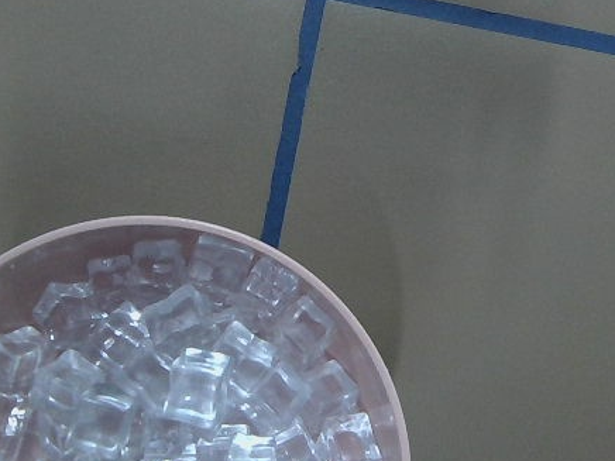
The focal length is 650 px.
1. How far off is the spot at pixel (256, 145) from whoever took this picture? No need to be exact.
34 centimeters
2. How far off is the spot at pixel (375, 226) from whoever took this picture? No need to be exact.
34 centimeters
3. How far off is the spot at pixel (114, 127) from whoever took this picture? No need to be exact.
34 centimeters
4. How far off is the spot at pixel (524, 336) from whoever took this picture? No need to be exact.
35 centimeters
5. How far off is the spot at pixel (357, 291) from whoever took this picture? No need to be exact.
35 centimeters
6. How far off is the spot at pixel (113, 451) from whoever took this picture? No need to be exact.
30 centimeters
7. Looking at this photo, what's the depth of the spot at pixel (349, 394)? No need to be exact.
30 centimeters
